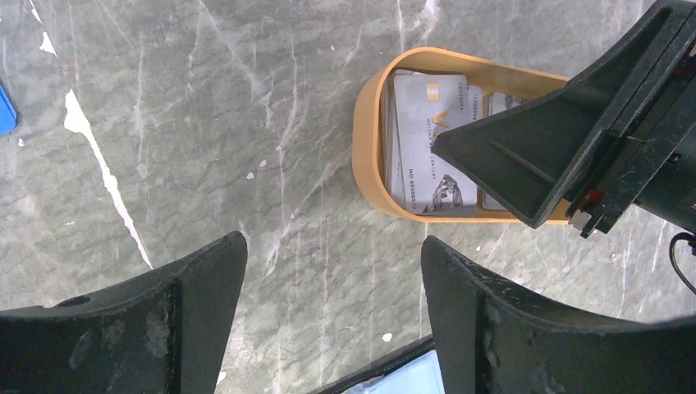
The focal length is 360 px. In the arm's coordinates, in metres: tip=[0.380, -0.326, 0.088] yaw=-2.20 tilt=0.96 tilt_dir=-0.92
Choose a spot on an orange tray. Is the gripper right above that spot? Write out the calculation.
Orange tray: at (528, 84)
Going straight down, the gripper lands at: (290, 228)
Gap right in the image ≈ 0.160 m
Gap up in the image ≈ 0.102 m
Image right, in the arm's axes = (cos(yaw), sin(yaw)) = (cos(-2.20), sin(-2.20)) = (-0.589, -0.808)
Image up, in the arm's axes = (-sin(yaw), cos(yaw)) = (0.808, -0.589)
Move = gap right × image right + gap up × image up = 0.160 × (-0.589, -0.808) + 0.102 × (0.808, -0.589) = (-0.012, -0.189) m
New position = tip + move = (0.380, -0.326) + (-0.012, -0.189) = (0.368, -0.515) m
Length of the move = √((-0.012)² + (-0.189)²) = 0.189 m
Lined up (within 0.02 m)? 0.189 ≥ 0.02, so no
